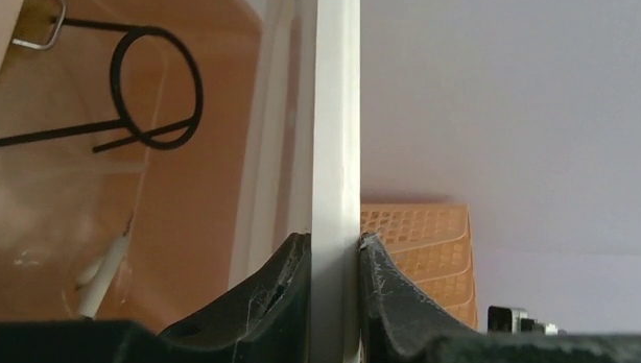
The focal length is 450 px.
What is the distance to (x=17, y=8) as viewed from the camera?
20.2cm

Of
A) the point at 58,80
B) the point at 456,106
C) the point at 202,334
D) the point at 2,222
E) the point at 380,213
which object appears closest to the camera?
the point at 202,334

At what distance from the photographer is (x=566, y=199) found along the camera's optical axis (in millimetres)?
721

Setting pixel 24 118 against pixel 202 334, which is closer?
pixel 202 334

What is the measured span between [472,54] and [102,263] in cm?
42.4

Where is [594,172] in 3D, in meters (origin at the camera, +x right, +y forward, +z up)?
(0.416, 0.642, 0.013)

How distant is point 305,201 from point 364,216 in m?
0.694

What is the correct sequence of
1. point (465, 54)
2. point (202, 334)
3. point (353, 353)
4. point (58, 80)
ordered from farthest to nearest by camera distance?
point (465, 54), point (58, 80), point (353, 353), point (202, 334)

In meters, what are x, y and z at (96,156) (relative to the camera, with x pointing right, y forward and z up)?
(-0.195, 0.410, 0.022)

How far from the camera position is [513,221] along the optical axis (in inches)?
32.57

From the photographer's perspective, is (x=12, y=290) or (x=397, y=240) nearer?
(x=12, y=290)

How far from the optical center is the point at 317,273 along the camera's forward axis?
0.122 metres

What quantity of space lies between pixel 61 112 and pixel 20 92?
0.113 ft

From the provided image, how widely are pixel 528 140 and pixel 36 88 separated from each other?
568 millimetres

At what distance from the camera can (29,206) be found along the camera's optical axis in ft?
1.170

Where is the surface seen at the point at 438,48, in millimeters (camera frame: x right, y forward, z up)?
(136, 498, 152)

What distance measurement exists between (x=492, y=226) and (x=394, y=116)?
381 millimetres

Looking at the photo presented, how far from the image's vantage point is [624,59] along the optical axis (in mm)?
455

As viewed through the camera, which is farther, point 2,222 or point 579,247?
point 579,247

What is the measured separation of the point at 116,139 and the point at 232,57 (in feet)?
0.422

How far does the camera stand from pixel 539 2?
1.375 feet

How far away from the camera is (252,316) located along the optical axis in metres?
0.081

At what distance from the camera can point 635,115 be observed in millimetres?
523
